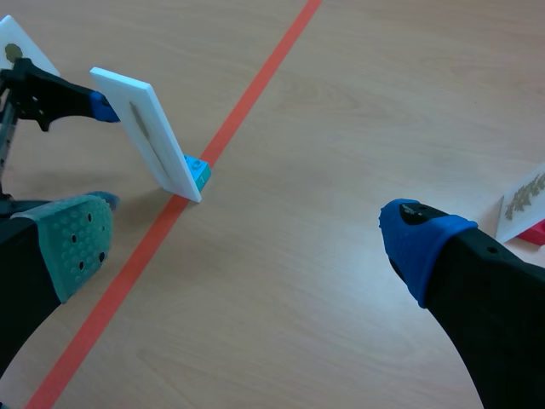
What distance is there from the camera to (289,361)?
27.1 centimetres

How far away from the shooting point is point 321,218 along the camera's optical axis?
1.094 feet

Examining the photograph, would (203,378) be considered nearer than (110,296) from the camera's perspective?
Yes

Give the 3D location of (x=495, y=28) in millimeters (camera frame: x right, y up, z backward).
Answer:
(306, 246, -463)

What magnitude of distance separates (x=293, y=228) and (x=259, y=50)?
280mm

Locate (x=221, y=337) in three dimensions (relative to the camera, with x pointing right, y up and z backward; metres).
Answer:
(-0.048, -0.115, -0.283)

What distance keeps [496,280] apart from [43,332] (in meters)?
0.35

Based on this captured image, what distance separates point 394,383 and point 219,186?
9.59 inches

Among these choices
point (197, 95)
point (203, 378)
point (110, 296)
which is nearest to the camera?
point (203, 378)

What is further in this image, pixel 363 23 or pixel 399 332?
pixel 363 23

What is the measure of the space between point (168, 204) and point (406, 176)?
254 mm

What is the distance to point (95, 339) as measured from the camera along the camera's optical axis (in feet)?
0.94

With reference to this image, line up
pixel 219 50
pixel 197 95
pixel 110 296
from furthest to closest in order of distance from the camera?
pixel 219 50, pixel 197 95, pixel 110 296

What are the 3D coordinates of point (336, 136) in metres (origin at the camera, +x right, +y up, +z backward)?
(0.068, 0.076, -0.383)

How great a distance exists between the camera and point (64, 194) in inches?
14.37

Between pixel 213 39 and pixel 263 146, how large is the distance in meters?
0.22

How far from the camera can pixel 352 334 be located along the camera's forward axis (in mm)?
279

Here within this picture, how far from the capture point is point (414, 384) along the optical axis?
0.26m

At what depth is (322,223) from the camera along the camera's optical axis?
1.084ft

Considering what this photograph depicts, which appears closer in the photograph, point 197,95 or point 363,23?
point 197,95

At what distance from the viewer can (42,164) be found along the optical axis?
389 millimetres

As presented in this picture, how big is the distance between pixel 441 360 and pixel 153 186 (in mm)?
320

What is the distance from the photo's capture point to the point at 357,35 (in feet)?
1.55
